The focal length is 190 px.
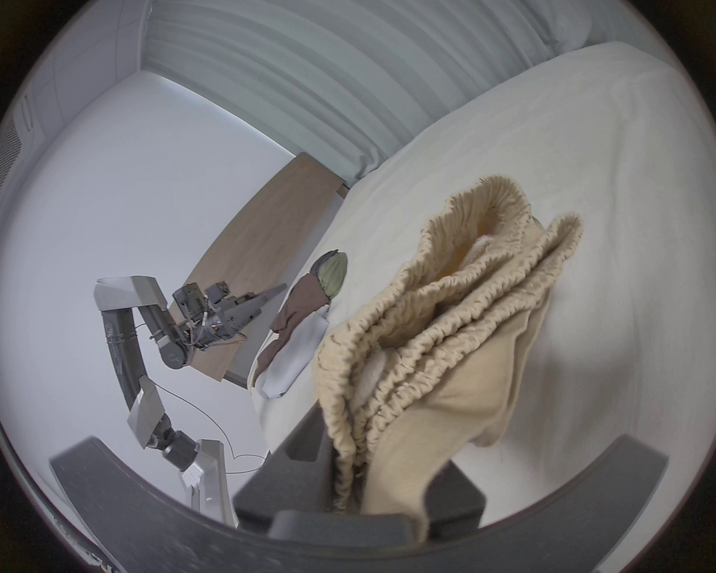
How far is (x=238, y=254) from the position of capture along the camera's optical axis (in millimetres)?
916

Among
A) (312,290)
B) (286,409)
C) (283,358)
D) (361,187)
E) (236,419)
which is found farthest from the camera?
(361,187)

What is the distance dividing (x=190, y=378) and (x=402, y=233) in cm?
111.8

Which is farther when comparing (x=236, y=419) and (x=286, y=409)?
(x=236, y=419)

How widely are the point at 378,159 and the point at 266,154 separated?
2.593 feet

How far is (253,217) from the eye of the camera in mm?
989

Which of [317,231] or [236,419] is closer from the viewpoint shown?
[236,419]

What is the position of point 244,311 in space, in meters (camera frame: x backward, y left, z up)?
(-0.317, 0.204, -0.044)

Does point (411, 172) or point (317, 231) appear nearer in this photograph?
point (411, 172)

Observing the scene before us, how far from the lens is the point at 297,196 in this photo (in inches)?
45.52

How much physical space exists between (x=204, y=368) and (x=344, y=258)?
0.848 metres

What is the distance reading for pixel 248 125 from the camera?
1.063m

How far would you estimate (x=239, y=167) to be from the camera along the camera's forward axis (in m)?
1.017

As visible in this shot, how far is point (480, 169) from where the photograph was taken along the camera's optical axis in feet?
0.995

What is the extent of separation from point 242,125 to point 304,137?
0.531 m

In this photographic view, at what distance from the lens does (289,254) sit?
106.7cm

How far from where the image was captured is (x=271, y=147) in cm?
116.0

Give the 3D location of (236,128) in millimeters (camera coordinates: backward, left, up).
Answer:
(-1014, 878, 1153)

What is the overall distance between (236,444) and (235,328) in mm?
1076

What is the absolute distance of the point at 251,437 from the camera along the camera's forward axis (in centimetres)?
80.8

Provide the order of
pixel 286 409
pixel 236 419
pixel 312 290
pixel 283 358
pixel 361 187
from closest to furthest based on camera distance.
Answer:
pixel 286 409 → pixel 283 358 → pixel 312 290 → pixel 236 419 → pixel 361 187

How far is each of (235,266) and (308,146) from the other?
94.3 centimetres

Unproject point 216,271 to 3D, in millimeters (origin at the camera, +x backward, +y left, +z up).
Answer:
(-845, 713, 79)
